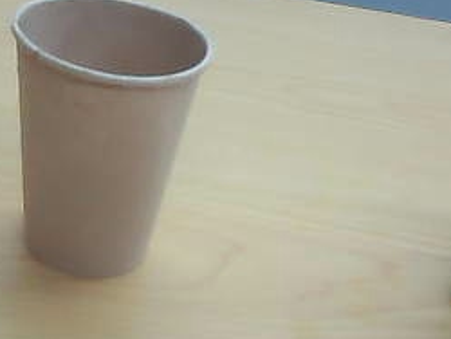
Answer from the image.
the paper cup at x=101, y=130 measured width: 60 mm
real length of the paper cup at x=101, y=130: 109 mm
estimated depth of the paper cup at x=101, y=130: 286 mm
